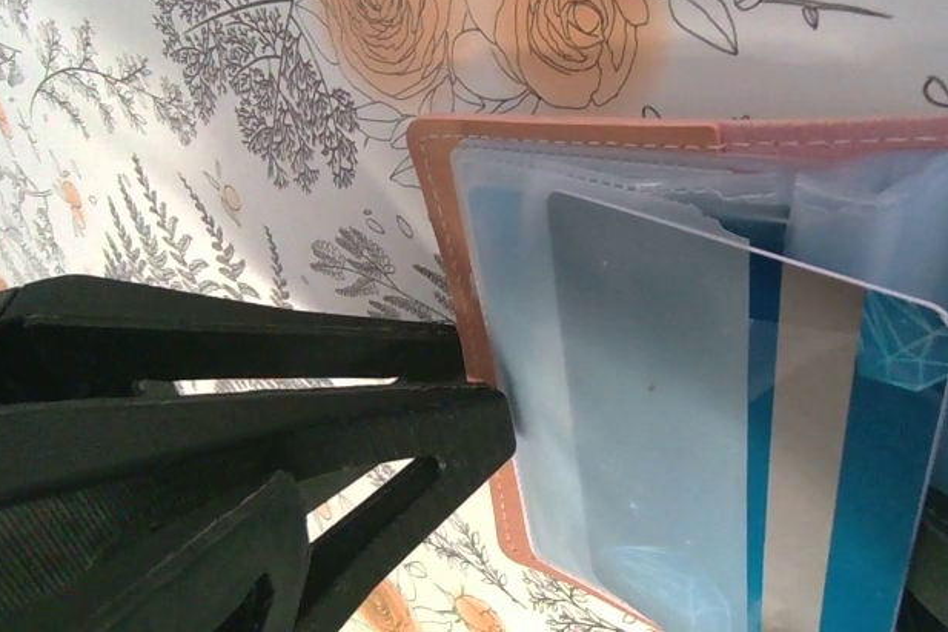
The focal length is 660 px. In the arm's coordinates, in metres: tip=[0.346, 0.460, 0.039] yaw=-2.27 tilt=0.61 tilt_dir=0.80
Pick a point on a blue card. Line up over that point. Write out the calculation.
Blue card: pixel (815, 465)
Spot straight below the gripper: (646, 440)
Offset right in the picture ≈ 0.027 m
Offset up in the picture ≈ 0.010 m, after correcting for the viewing angle (in raw pixels, the point is below the landing spot)
Picture right, in the arm's axes = (cos(yaw), sin(yaw)) = (cos(-2.27), sin(-2.27)) = (-0.644, -0.765)
Picture up, in the arm's axes = (-sin(yaw), cos(yaw)) = (0.765, -0.644)
Move = offset right × picture right + offset up × picture up = 0.027 × (-0.644, -0.765) + 0.010 × (0.765, -0.644) = (-0.010, -0.027) m
Goal = tip + move = (0.346, 0.460) + (-0.010, -0.027) = (0.336, 0.433) m
Length of the move = √((-0.010)² + (-0.027)²) = 0.029 m
Already lined up (within 0.02 m)? 0.029 ≥ 0.02, so no
